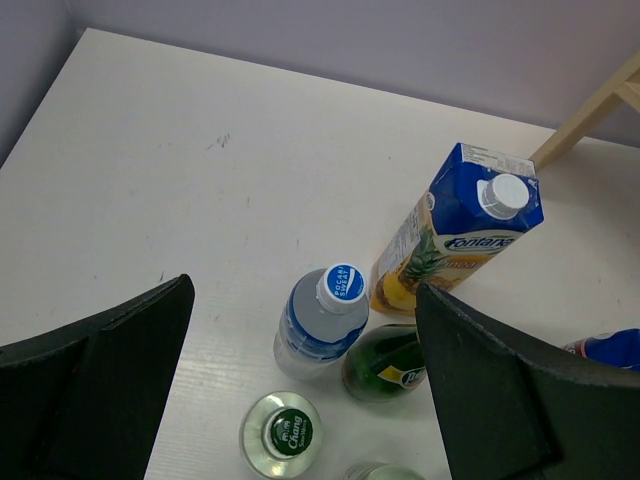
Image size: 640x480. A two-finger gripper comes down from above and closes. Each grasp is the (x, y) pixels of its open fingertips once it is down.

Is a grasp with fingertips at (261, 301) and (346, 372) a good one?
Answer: No

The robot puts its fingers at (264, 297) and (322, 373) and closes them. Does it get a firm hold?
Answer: No

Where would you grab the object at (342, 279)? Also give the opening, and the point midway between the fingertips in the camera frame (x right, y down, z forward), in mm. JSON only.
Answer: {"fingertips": [[306, 264], [359, 343]], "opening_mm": 68, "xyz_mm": [10, 43, 279]}

